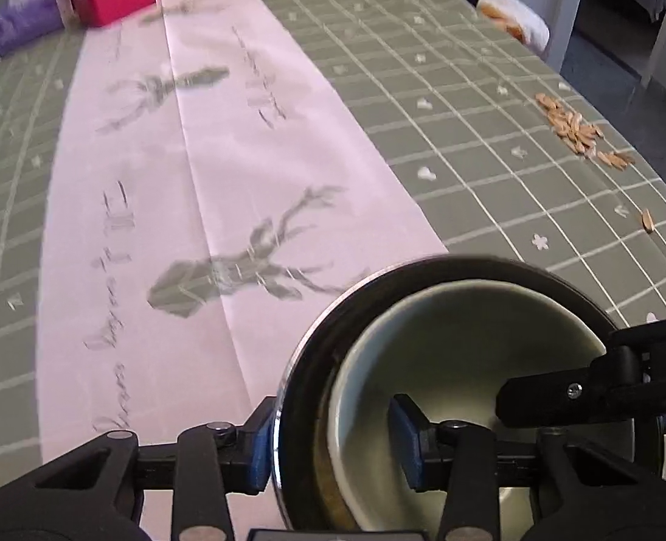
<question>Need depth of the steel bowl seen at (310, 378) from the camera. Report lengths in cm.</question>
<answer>12.7 cm</answer>
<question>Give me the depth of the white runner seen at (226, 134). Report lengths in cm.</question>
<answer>38.9 cm</answer>
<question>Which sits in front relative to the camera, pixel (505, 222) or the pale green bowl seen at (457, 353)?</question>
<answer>the pale green bowl seen at (457, 353)</answer>
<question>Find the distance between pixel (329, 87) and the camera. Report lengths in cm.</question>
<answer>43.4 cm</answer>
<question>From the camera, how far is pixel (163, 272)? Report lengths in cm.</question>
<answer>29.8 cm</answer>
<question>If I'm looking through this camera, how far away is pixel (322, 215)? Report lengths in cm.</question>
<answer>32.5 cm</answer>
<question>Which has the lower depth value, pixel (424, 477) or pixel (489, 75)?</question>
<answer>pixel (424, 477)</answer>
